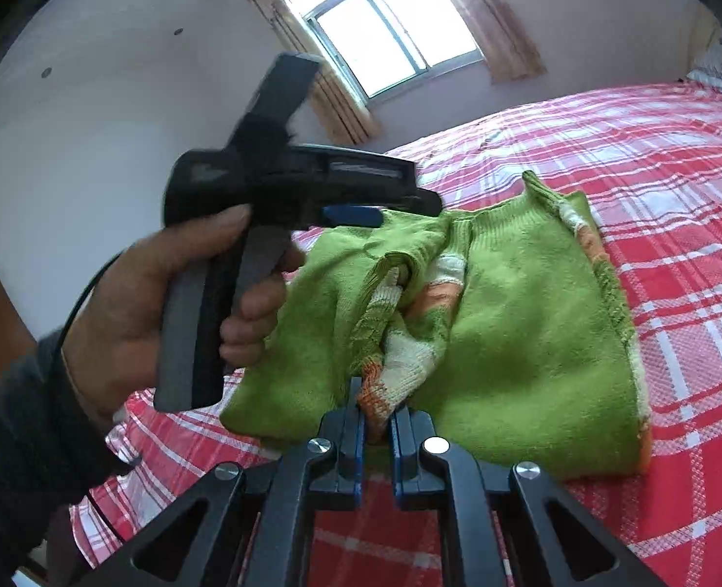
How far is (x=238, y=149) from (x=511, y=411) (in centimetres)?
17.0

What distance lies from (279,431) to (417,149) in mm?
1060

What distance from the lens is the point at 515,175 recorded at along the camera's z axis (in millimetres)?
335

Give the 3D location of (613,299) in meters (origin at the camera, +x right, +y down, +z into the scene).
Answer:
(0.125, 0.001, 0.110)

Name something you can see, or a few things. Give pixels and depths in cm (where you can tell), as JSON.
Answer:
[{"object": "green knitted sweater", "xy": [526, 324], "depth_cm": 14.1}, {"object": "red-and-white plaid bed", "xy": [662, 178]}]

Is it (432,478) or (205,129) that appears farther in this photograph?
(205,129)

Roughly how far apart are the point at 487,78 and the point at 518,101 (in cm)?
25.1

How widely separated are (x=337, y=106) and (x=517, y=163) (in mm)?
1931

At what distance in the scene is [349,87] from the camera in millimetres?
1774

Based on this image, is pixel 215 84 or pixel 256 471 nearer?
pixel 256 471

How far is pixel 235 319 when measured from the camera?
144 millimetres

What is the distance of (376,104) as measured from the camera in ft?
6.172

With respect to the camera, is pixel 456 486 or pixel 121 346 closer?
pixel 456 486

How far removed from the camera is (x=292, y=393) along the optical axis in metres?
0.159

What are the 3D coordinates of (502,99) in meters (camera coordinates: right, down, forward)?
(0.902, -1.281, 1.500)

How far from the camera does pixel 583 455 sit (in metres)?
0.081

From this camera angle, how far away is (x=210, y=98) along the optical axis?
2.101m

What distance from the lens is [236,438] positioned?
21.3 cm
